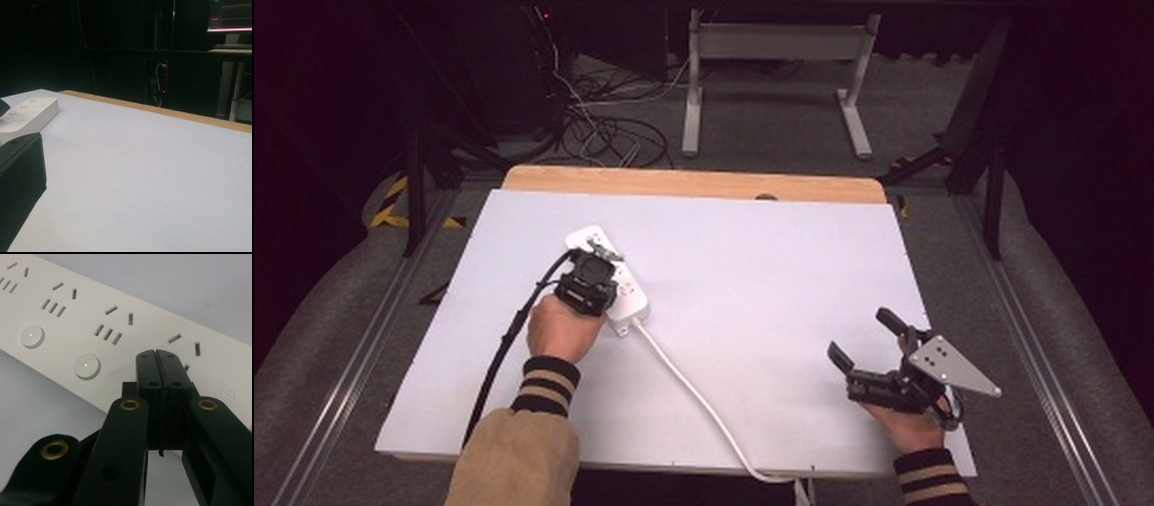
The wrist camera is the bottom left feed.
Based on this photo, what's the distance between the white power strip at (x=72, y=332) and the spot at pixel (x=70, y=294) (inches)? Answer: They're about 1 inch apart.
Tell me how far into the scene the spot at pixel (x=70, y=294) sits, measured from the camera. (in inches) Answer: Depth: 6 inches.
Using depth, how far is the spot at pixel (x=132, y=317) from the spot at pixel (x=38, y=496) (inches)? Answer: Somewhere around 4 inches.
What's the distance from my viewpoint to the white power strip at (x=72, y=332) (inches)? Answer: The camera is 5 inches from the white power strip at (x=72, y=332).
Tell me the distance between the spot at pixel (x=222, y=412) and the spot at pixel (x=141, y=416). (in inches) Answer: It comes to 1 inch.
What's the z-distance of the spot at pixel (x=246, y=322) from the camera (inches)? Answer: 6 inches from the camera.
